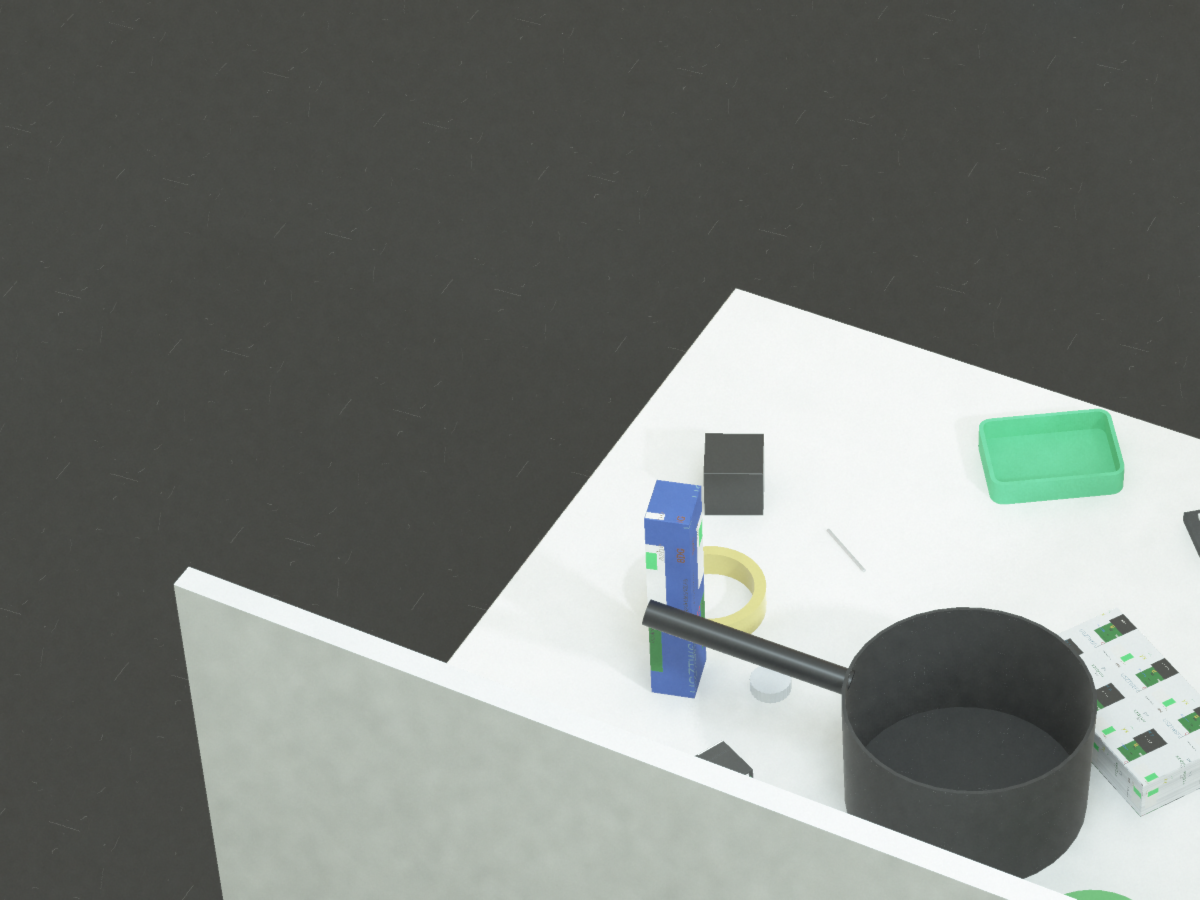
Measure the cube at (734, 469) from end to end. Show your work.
Actual span ~ 7.1 cm
Edge pixels: (734, 433), (734, 515)
Span in the image = 515 - 433 = 82 px
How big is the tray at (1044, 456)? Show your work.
Actual span ~ 12.4 cm
Edge pixels: (982, 462), (1120, 450)
Span in the image = sqrt((1120 - 982)**2 + (462 - 450)**2) = 139 px
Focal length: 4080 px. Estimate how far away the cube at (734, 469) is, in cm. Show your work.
Depth = focal length * actual span / span in the image = 4080 * 7.1 / 82 = 353.3 cm
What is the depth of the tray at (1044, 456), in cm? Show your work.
Depth = focal length * actual span / span in the image = 4080 * 12.4 / 139 = 364.0 cm
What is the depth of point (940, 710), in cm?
333.2
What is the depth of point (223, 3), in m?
5.15
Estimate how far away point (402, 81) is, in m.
5.02
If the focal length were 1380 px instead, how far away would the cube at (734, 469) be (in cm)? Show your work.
Depth = focal length * actual span / span in the image = 1380 * 7.1 / 82 = 119.5 cm
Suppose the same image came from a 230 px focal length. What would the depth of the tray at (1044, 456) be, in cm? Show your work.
Depth = focal length * actual span / span in the image = 230 * 12.4 / 139 = 20.5 cm
